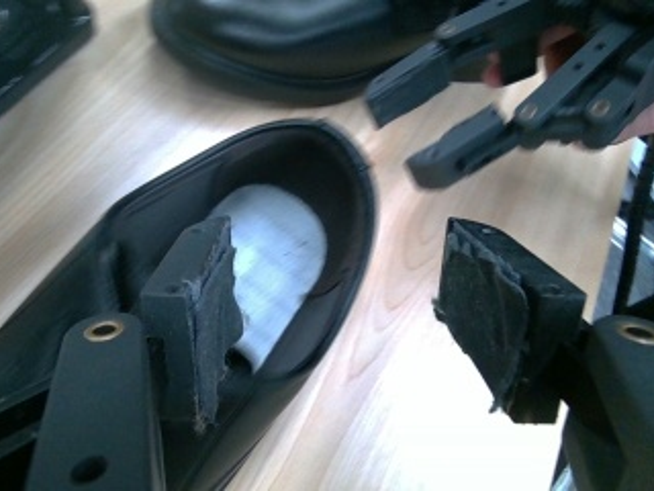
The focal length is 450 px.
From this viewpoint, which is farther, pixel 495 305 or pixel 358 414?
pixel 358 414

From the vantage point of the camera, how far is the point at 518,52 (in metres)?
0.22

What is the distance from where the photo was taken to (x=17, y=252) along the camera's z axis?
195 millimetres

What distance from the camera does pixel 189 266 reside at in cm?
7.9

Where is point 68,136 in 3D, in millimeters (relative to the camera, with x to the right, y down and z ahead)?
(-136, -58, 223)

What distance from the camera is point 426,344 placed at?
256mm

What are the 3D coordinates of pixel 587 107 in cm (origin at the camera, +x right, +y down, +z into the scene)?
(9.3, -5.0, 16.6)

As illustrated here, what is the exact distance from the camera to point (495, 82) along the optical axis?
23.3cm

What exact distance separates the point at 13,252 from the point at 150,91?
0.383ft

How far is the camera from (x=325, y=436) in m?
0.22

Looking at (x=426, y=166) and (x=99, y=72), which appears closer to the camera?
(x=426, y=166)

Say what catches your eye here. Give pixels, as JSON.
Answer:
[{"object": "shoe", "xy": [289, 193]}]

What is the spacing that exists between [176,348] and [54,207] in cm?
17.7

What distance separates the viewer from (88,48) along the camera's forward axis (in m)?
0.24

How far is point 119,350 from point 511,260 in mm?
68

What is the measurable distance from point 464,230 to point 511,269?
0.060ft

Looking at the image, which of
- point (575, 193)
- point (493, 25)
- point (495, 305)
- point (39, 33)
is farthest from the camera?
point (575, 193)

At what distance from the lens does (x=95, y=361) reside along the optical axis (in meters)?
0.06
